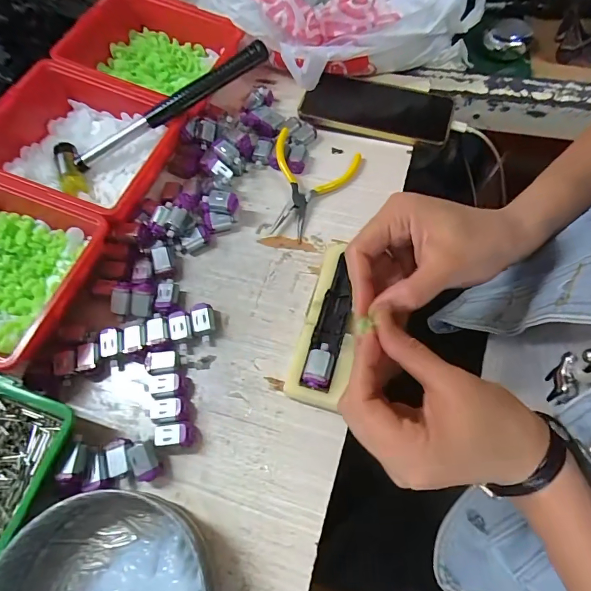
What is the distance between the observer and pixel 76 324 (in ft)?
1.160

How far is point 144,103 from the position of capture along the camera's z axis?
41.2 centimetres

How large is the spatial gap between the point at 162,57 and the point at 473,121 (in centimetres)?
39.2

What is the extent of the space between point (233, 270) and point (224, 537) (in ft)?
0.710

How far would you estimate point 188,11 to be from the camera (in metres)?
0.465

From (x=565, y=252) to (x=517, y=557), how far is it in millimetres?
242

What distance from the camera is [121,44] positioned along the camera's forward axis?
0.481 m

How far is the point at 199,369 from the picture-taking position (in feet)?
1.108

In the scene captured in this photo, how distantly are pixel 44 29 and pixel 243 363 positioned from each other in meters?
0.506

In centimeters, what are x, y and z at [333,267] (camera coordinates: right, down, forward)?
(3.2, -2.4, 34.2)

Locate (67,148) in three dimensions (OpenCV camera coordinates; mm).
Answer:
(-238, -154, 419)

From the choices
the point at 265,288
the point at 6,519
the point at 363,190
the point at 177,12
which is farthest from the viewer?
the point at 177,12

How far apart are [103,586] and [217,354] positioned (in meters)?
0.173

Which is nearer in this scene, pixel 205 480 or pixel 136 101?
pixel 205 480

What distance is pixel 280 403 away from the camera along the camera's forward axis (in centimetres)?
32.0

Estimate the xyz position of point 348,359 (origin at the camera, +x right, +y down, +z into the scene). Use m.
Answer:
(0.040, 0.048, 0.303)

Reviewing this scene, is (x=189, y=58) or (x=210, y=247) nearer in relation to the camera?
(x=210, y=247)

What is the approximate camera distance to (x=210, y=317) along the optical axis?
0.343m

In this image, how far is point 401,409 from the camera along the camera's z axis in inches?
10.28

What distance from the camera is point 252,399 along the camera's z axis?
323 millimetres

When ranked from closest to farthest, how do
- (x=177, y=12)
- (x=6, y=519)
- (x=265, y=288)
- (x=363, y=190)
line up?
(x=6, y=519), (x=265, y=288), (x=363, y=190), (x=177, y=12)

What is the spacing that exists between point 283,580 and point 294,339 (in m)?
0.170
